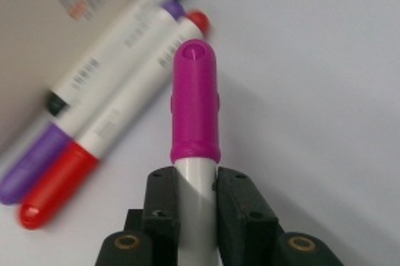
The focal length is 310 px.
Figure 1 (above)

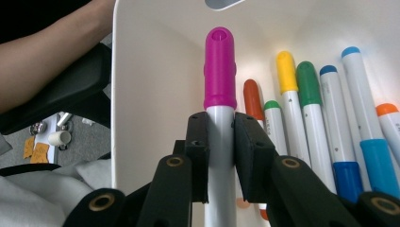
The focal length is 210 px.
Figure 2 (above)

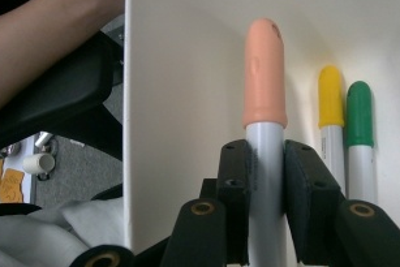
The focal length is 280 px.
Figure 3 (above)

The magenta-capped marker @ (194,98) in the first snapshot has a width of 16 mm.
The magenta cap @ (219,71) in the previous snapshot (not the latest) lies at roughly 104 mm from the camera.
